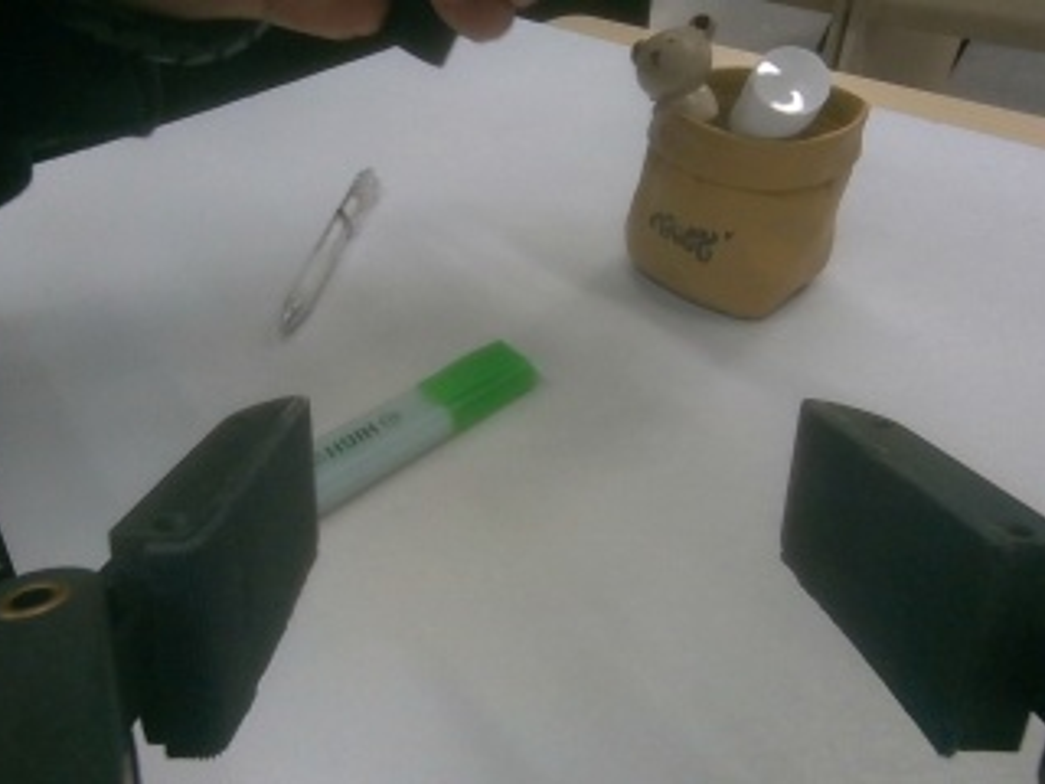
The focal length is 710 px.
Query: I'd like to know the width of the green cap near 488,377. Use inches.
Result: 1.0 in
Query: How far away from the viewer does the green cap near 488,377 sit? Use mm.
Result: 260 mm
